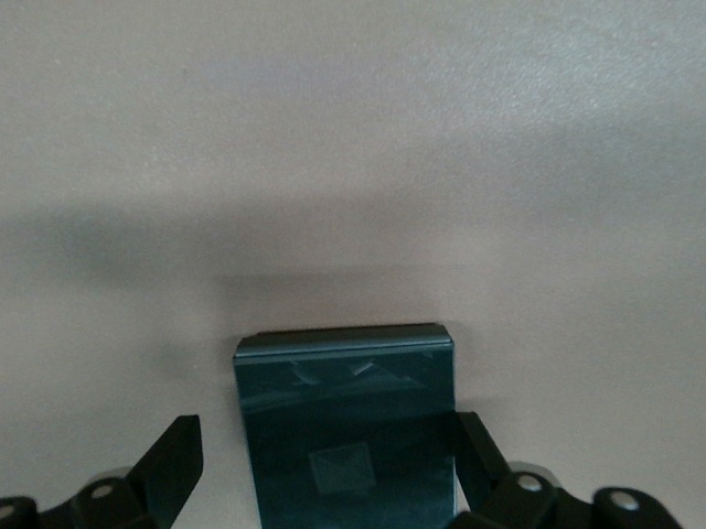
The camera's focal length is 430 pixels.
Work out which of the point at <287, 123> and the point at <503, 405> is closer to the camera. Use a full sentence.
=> From the camera's viewpoint, the closer of the point at <287, 123> and the point at <503, 405> is the point at <287, 123>.
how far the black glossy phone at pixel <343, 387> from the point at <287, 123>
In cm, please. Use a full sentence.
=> The actual distance between the black glossy phone at pixel <343, 387> and the point at <287, 123> is close to 8.6 cm.
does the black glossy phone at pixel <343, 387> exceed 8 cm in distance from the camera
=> yes
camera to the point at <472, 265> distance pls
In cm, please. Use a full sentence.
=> From the lens, the point at <472, 265> is about 14.4 cm away.
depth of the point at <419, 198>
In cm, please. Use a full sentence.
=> Looking through the camera, the point at <419, 198> is about 13.9 cm away.
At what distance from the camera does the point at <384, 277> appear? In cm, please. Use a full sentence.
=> From where the picture was taken, the point at <384, 277> is about 14.6 cm away.
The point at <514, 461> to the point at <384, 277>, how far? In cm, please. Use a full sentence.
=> The point at <514, 461> and the point at <384, 277> are 8.6 cm apart.
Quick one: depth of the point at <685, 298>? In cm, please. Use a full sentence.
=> In camera coordinates, the point at <685, 298> has a depth of 14.5 cm.
